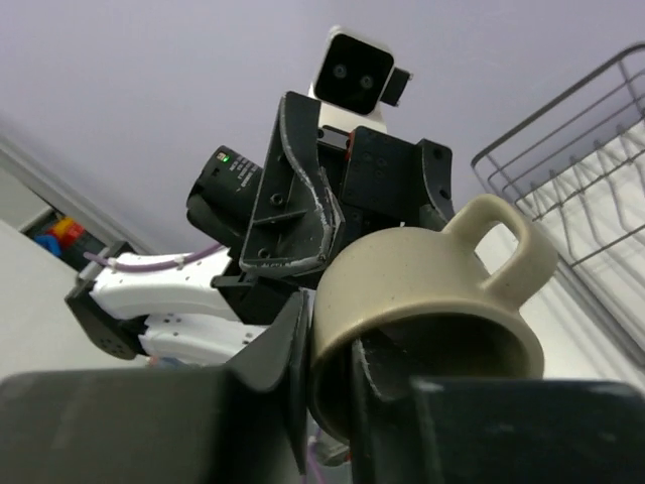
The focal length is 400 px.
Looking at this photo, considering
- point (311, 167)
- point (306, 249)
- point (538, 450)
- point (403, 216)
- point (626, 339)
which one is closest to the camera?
point (538, 450)

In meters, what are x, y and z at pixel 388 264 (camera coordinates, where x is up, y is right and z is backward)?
(-0.005, 0.016, -0.111)

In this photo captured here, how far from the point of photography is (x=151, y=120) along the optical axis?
60.1cm

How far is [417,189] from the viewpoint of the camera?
8.67 inches

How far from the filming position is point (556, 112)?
0.566 metres

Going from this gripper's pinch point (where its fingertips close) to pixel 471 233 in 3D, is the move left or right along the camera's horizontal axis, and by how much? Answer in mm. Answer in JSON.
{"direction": "right", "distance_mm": 45}

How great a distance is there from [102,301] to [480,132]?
56.8cm

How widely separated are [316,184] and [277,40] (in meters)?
0.465

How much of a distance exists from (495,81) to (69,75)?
0.619 metres

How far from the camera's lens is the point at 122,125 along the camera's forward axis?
1.984ft

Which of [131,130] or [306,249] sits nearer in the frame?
[306,249]

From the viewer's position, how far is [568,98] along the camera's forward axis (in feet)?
1.812

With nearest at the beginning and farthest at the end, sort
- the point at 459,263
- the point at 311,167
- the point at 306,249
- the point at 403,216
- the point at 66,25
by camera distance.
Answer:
the point at 459,263, the point at 306,249, the point at 311,167, the point at 403,216, the point at 66,25

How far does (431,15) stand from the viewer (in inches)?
20.77

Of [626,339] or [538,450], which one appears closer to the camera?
[538,450]

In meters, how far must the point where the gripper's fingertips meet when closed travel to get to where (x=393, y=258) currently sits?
0.044

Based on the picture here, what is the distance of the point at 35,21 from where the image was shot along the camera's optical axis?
0.534 meters

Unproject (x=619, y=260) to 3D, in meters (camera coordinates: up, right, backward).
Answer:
(-0.014, 0.324, -0.440)

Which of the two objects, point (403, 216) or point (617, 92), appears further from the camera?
point (617, 92)

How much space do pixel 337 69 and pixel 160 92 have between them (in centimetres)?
44.3

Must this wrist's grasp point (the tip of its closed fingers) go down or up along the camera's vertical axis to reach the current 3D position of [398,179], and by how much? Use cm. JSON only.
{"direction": "up", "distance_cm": 5.8}

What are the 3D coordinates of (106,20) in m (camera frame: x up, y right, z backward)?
(0.309, -0.305, -0.532)

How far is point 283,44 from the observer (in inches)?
21.51

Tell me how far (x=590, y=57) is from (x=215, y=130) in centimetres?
55.7

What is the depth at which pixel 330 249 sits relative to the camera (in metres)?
0.140

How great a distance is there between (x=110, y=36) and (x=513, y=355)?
0.645 meters

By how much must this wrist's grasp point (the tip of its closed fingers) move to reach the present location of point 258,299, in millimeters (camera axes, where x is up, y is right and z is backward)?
(-26, -59, -185)
